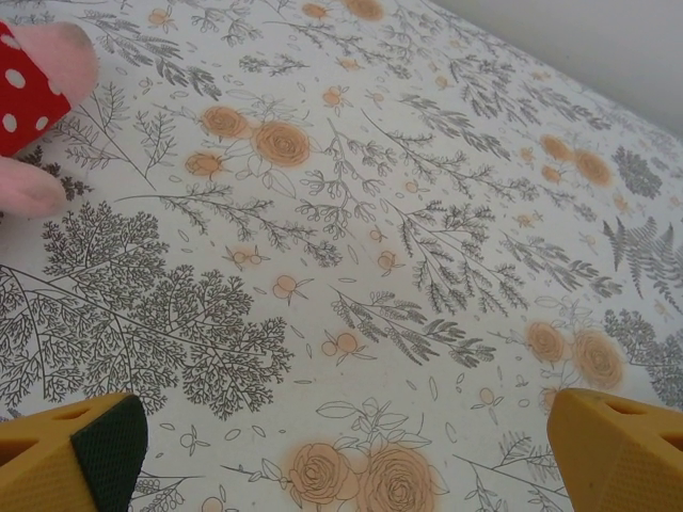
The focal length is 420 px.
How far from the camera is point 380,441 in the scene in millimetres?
217

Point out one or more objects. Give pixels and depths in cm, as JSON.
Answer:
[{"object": "patterned tablecloth", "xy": [374, 214], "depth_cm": 28.5}]

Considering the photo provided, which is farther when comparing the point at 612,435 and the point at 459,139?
the point at 459,139

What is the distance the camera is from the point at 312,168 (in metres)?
0.29

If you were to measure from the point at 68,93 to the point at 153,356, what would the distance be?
0.470 ft

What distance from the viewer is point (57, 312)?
0.20m

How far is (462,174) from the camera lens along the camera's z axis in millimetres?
330

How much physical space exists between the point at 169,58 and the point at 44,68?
4.13 inches

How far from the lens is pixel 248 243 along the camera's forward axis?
246 mm

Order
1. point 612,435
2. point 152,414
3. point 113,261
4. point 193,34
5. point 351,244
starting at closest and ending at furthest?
1. point 612,435
2. point 152,414
3. point 113,261
4. point 351,244
5. point 193,34

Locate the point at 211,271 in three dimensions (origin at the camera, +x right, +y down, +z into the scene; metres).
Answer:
(-0.069, 0.008, 0.231)

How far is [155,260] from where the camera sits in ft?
0.74

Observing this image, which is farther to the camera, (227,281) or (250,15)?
(250,15)

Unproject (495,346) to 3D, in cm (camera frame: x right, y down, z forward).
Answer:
(10.1, 5.7, 26.6)

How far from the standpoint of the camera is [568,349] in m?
0.28

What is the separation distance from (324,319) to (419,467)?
92 mm

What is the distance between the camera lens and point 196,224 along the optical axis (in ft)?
0.79

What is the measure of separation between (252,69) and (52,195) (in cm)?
17.9
